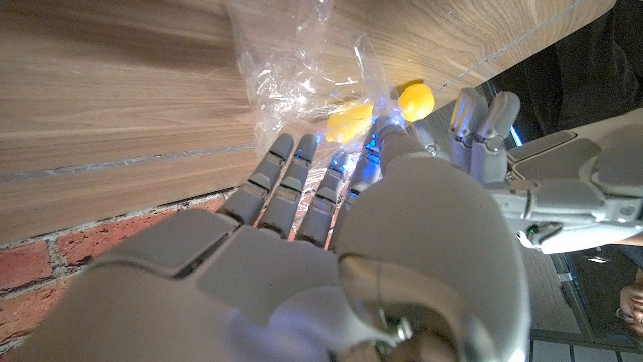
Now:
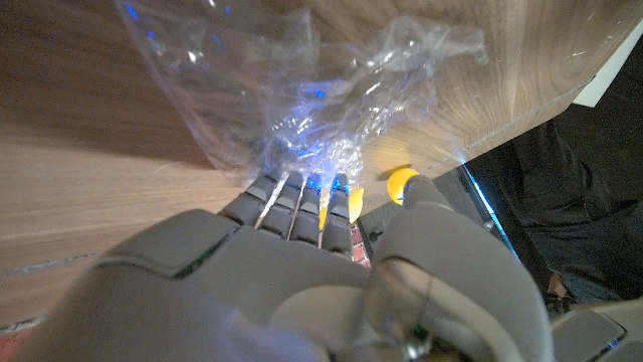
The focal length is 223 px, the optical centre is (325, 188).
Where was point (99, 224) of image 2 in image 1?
[173, 126]
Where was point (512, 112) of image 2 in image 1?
[535, 13]
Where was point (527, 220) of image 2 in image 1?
hidden
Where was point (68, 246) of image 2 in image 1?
[154, 145]
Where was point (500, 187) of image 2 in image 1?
[534, 111]
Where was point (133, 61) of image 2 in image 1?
out of view
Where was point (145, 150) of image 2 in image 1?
[205, 58]
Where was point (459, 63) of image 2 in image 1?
out of view
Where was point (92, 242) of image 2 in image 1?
[168, 144]
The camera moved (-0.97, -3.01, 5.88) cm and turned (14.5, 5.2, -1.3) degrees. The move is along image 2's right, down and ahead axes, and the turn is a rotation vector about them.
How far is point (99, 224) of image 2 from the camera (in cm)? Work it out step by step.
Match in image 1: (173, 126)
Lens distortion: small
Corrected for the turn = (173, 126) rotated by (-14.5, -5.2, 1.3) degrees = (149, 178)
Disparity in x = 149 - 99 = 50 px
Pixels from centre = 149 - 325 = -176 px
Depth = (focal length × move right - pixels from centre × move ahead) / disparity = (223 × (-0.97) - (-176) × 5.88) / 50 = (-216.31 - (-1034.88)) / 50 = 818.57 / 50 = 16.4 cm
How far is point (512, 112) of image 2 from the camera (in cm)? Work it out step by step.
Match in image 1: (535, 13)
Lens distortion: small, but non-square pixels can throw off triangulation
Depth by eye ≈ 34.1 cm
